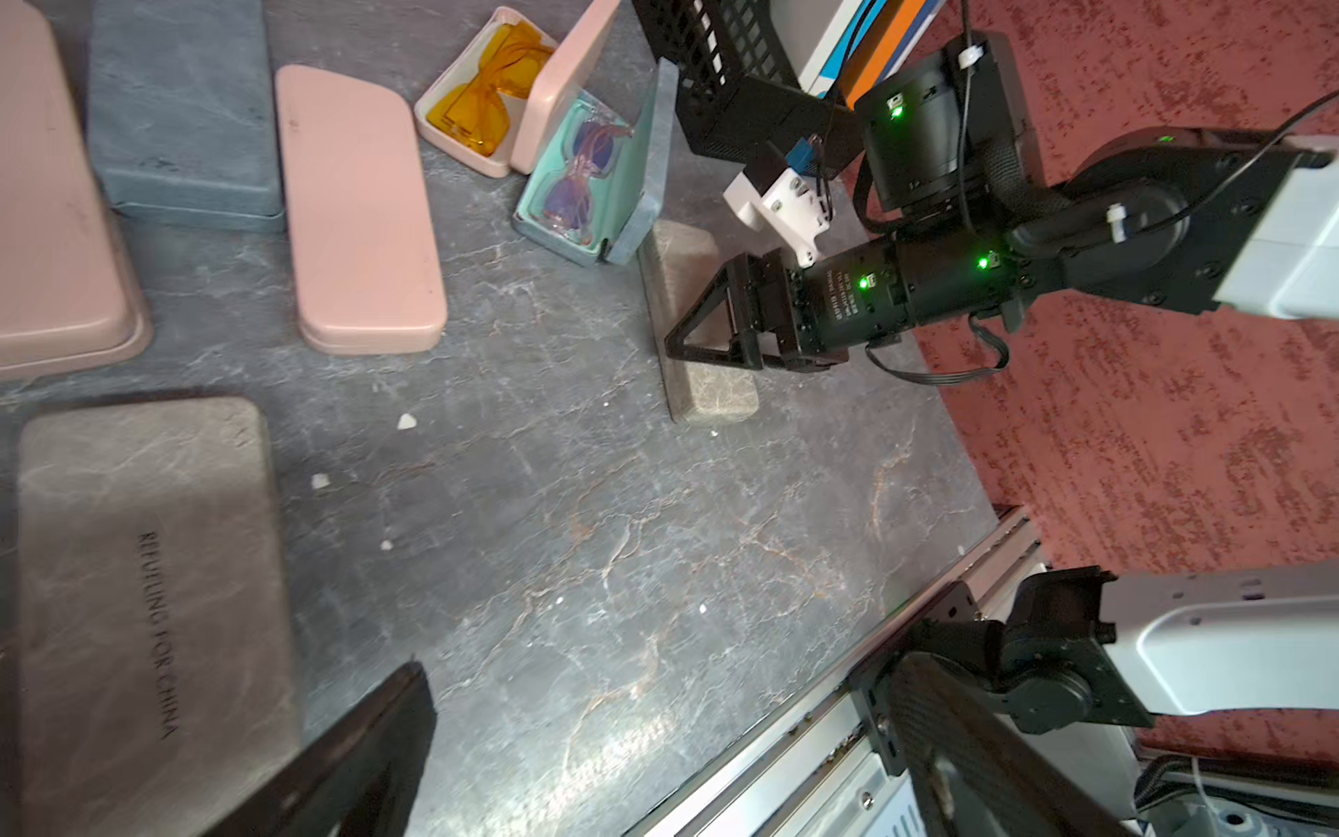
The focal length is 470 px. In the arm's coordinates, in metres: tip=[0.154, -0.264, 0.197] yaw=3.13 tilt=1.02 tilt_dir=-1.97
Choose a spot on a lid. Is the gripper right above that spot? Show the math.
Lid: pixel (565, 74)
Going straight down, the gripper lands at: (471, 665)
Error right in the image ~ -0.012 m, ignoring height (the point only appears right of the landing spot because of the viewpoint)
Error up in the image ~ 0.321 m
Image right, in the arm's axes = (cos(yaw), sin(yaw)) = (cos(3.13), sin(3.13)) = (-1.000, 0.012)
Image up, in the arm's axes = (-sin(yaw), cos(yaw)) = (-0.012, -1.000)
Move = error right * image right + error up * image up = -0.012 * (-1.000, 0.012) + 0.321 * (-0.012, -1.000) = (0.008, -0.321) m
New position = tip + move = (0.154, -0.264) + (0.008, -0.321) = (0.162, -0.585) m
Length of the move = sqrt(0.008**2 + (-0.321)**2) = 0.321 m
Lined up (within 0.02 m)? 0.321 >= 0.02, so no
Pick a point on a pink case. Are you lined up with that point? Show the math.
Pink case: pixel (356, 193)
Going straight down, the gripper lands at: (471, 665)
Error right in the image ~ -0.104 m
Error up in the image ~ 0.222 m
Image right, in the arm's axes = (cos(yaw), sin(yaw)) = (cos(3.13), sin(3.13)) = (-1.000, 0.012)
Image up, in the arm's axes = (-sin(yaw), cos(yaw)) = (-0.012, -1.000)
Move = error right * image right + error up * image up = -0.104 * (-1.000, 0.012) + 0.222 * (-0.012, -1.000) = (0.101, -0.223) m
New position = tip + move = (0.154, -0.264) + (0.101, -0.223) = (0.255, -0.487) m
Length of the move = sqrt(0.101**2 + (-0.223)**2) = 0.245 m
Lined up (within 0.02 m)? 0.245 >= 0.02, so no
